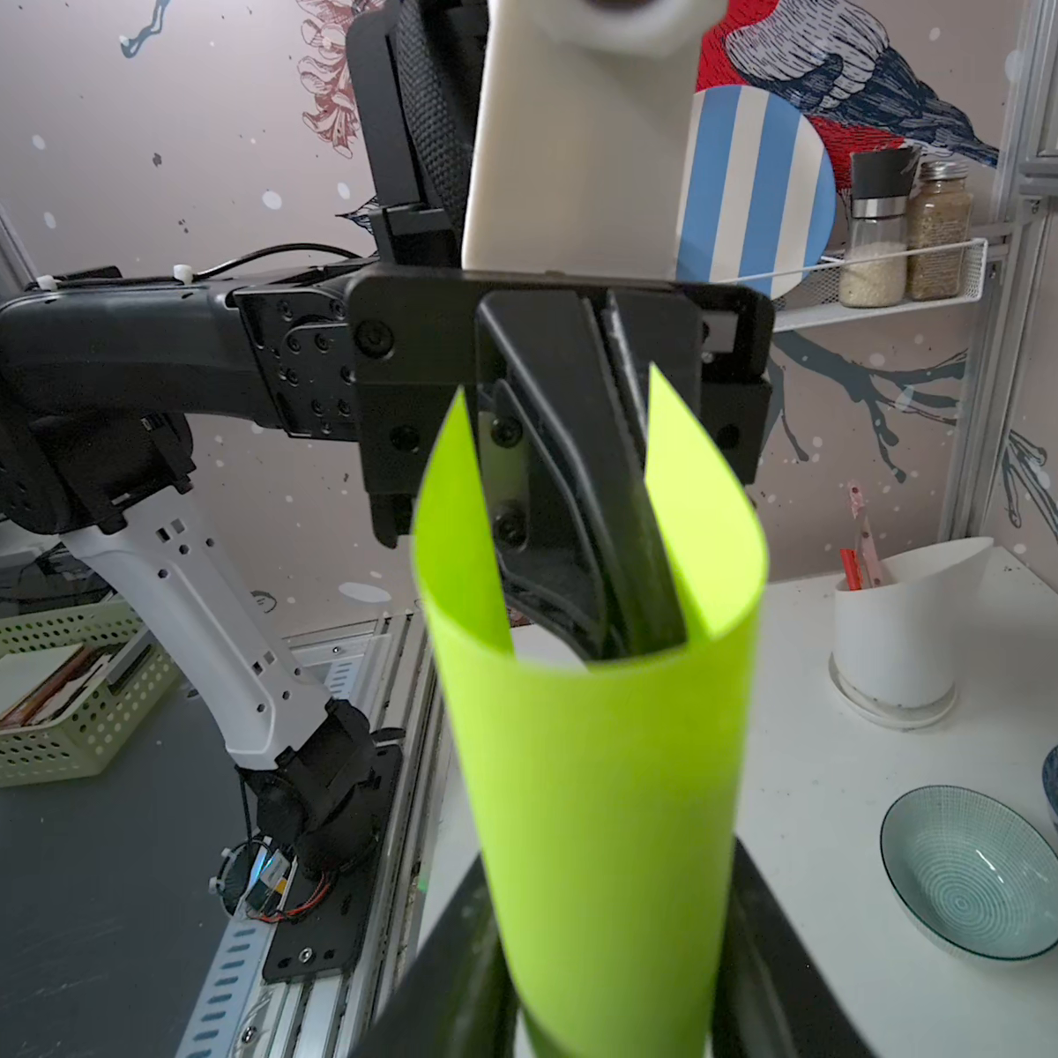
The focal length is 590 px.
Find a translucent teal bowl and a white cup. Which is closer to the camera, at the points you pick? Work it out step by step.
Translucent teal bowl: pixel (977, 875), depth ≈ 42.6 cm
White cup: pixel (900, 626), depth ≈ 50.9 cm
Comparison: 42.6 < 50.9
Closer: translucent teal bowl
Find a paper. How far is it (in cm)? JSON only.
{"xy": [13, 674], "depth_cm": 76.0}
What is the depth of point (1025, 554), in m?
0.745
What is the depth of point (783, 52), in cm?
57.7
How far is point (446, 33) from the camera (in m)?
0.173
